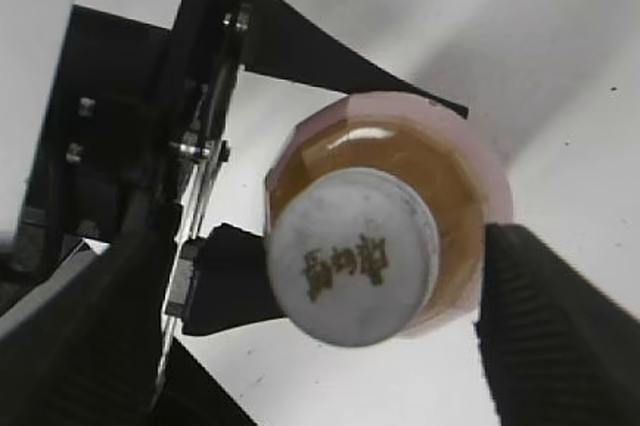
Q: Can you tell me the distance from the gripper's fingers to the cap seen at (353, 258)? I need it in meters.
A: Approx. 0.01m
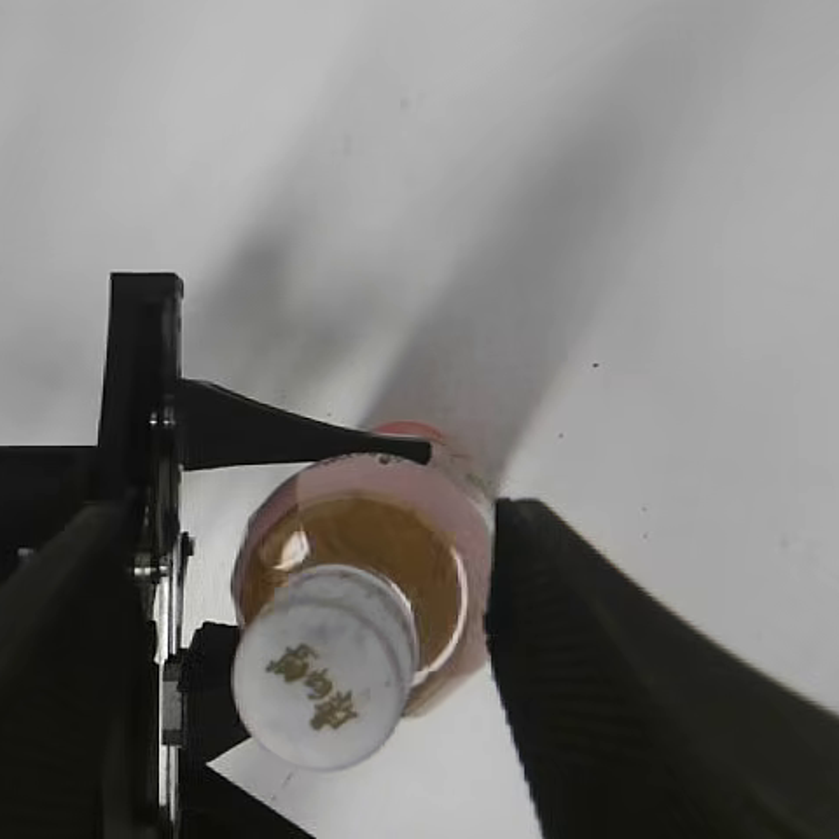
Q: Can you tell me the distance from the gripper's fingers to the cap seen at (327, 682)? I need it in meters.
A: Approx. 0.04m
